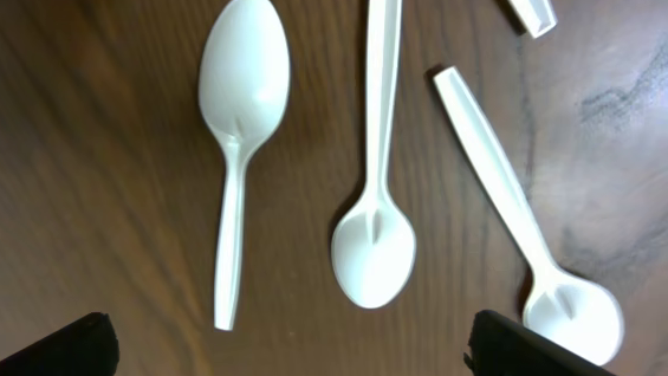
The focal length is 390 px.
[request] Suppose a pointer is wrongly resting on the white spoon at column 375, row 238 instead of the spoon handle at column 482, row 147. To fix it, should it slide left or right in the picture? Format: JSON
[reply] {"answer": "right"}
[request] If a cover slid in from the right edge of the image, would the spoon handle at column 482, row 147 be hidden before or after the white spoon at column 375, row 238? Format: JSON
[reply] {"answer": "before"}
